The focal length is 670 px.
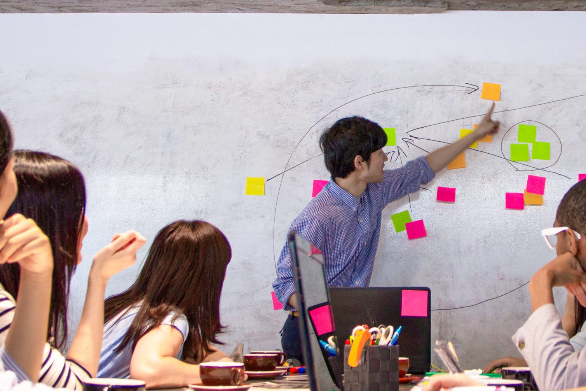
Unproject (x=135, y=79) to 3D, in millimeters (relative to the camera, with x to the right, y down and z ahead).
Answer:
(-805, -601, 3532)

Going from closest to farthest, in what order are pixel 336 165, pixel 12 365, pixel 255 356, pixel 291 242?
pixel 291 242 < pixel 12 365 < pixel 255 356 < pixel 336 165

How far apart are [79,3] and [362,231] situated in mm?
1841

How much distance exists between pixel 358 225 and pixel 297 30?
108cm

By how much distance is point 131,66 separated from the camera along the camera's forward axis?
11.6ft

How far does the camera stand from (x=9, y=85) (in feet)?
11.8

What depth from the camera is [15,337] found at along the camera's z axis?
46.7 inches

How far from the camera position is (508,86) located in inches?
130

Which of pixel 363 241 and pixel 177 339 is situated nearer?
pixel 177 339

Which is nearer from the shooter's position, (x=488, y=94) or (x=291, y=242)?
(x=291, y=242)

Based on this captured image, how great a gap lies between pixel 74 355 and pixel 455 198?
2.12 m

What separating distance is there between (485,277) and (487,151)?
0.62 m

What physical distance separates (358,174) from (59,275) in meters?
1.77

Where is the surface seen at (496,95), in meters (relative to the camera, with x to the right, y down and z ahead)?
(1.02, -0.50, 3.29)

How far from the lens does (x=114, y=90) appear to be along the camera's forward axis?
3537 millimetres

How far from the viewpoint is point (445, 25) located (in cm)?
335

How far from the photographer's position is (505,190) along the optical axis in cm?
325

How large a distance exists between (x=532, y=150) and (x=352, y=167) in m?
0.94

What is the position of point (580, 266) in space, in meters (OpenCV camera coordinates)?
(0.72, 0.18, 1.65)

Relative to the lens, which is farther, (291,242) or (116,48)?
(116,48)

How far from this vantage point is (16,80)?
142 inches

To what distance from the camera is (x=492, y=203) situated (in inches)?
128

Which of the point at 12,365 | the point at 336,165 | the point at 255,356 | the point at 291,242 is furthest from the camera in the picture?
the point at 336,165
